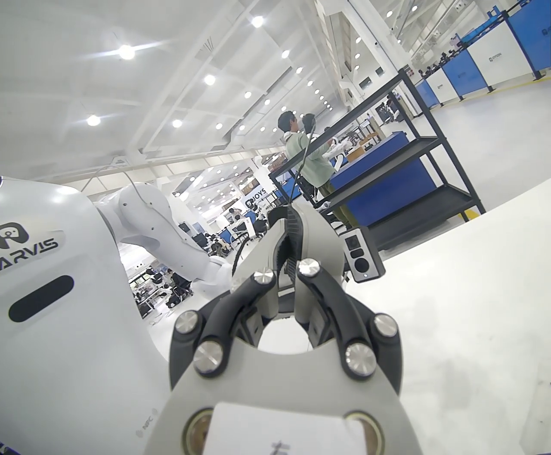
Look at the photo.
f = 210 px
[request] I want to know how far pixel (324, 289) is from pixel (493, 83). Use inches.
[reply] About 237.1 inches.
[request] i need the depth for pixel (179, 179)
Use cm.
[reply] About 571.4 centimetres.
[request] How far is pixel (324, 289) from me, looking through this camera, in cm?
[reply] About 7.5 centimetres.
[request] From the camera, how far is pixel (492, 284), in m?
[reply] About 0.322 metres.
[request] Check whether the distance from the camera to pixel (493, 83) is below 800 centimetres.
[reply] Yes.
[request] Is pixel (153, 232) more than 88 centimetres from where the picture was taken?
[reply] No.
